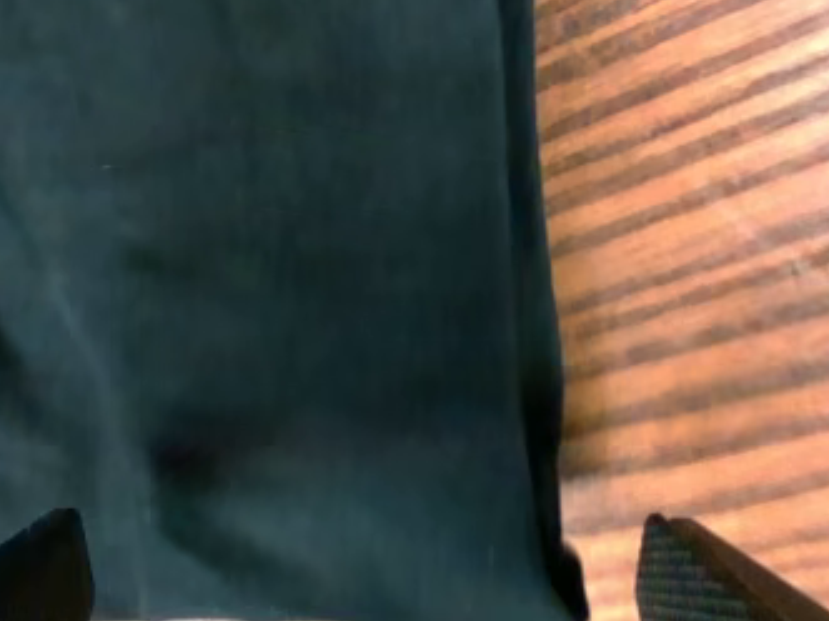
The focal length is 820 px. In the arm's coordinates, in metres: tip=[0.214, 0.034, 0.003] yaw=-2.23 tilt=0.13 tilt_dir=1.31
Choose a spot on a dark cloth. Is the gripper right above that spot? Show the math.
Dark cloth: pixel (66, 191)
Where the gripper would land: (395, 470)
Error right in the image ≈ -0.039 m
Error up in the image ≈ 0.037 m
Image right, in the arm's axes = (cos(yaw), sin(yaw)) = (cos(-2.23), sin(-2.23)) = (-0.612, -0.790)
Image up, in the arm's axes = (-sin(yaw), cos(yaw)) = (0.790, -0.612)
Move = error right × image right + error up × image up = -0.039 × (-0.612, -0.790) + 0.037 × (0.790, -0.612) = (0.053, 0.008) m
New position = tip + move = (0.214, 0.034) + (0.053, 0.008) = (0.267, 0.042) m
Length of the move = √(0.053² + 0.008²) = 0.054 m
Lined up (within 0.02 m)? 0.054 ≥ 0.02, so no
